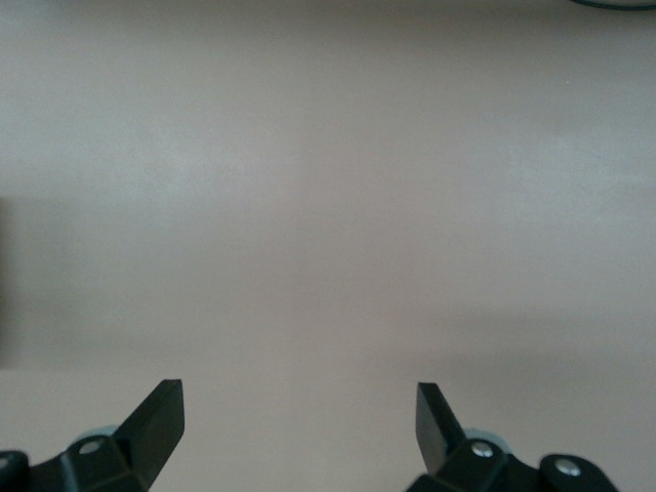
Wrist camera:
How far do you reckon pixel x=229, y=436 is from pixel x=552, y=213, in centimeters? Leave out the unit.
56.8
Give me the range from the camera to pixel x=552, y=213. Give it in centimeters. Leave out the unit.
54.8
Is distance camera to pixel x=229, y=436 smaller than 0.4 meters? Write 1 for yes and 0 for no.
0
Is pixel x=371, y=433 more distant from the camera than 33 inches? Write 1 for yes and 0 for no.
0
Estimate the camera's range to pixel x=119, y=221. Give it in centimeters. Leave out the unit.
56.9
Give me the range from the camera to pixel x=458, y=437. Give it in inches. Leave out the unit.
4.6
